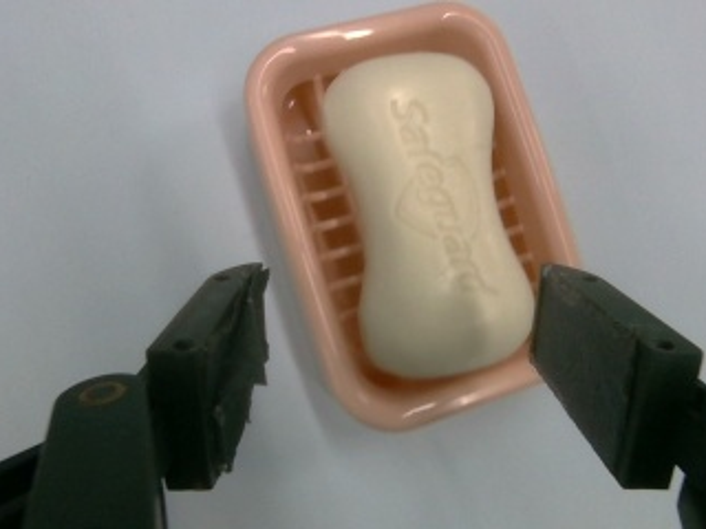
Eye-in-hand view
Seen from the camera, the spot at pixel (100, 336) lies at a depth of 16.0 centimetres.
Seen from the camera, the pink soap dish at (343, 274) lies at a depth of 14.8 centimetres.
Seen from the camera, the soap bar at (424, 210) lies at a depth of 13.2 centimetres.
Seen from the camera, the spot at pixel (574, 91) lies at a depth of 18.4 centimetres.
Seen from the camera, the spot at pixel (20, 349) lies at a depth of 15.7 centimetres.
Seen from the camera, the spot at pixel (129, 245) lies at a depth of 16.3 centimetres.
